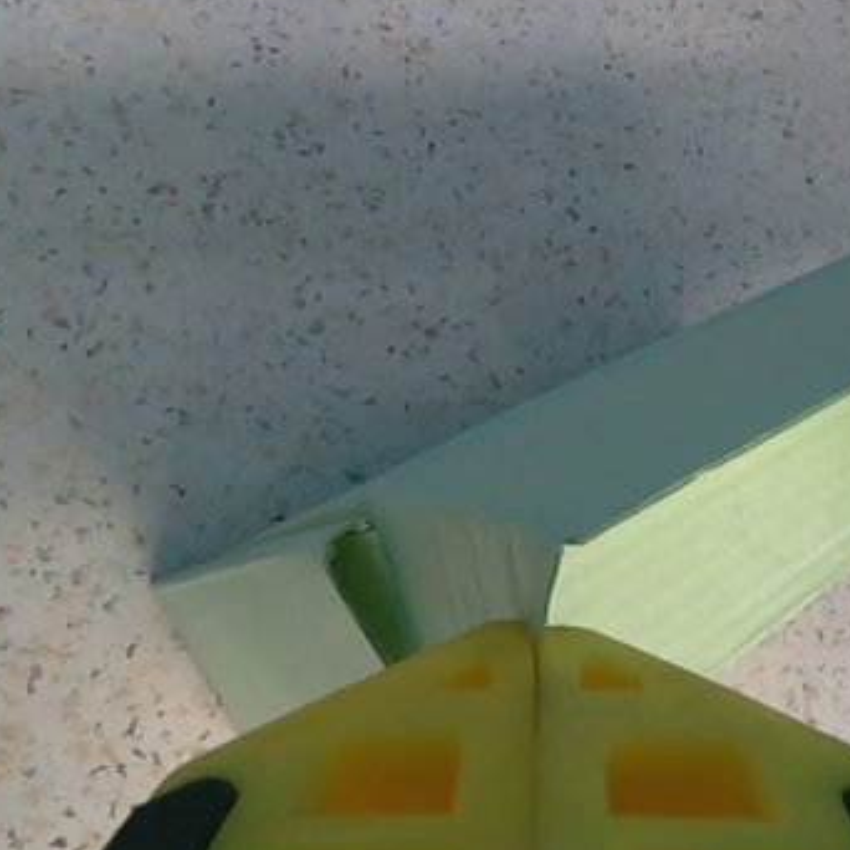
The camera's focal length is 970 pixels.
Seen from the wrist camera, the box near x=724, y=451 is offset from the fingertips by 2.4 cm right.
